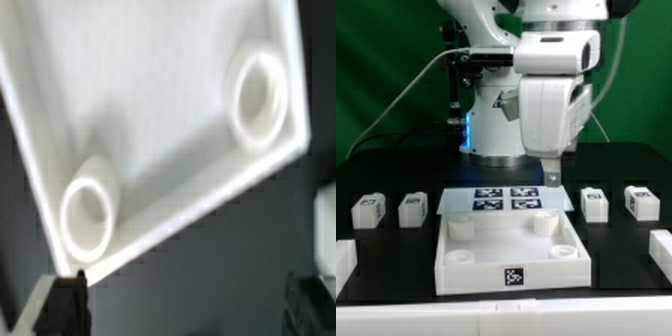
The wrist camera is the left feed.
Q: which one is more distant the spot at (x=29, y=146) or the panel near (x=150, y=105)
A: The panel near (x=150, y=105)
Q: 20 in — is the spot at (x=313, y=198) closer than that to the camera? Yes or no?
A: Yes
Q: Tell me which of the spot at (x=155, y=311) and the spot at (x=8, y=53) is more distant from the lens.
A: The spot at (x=155, y=311)
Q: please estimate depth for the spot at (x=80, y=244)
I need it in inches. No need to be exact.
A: 6 in
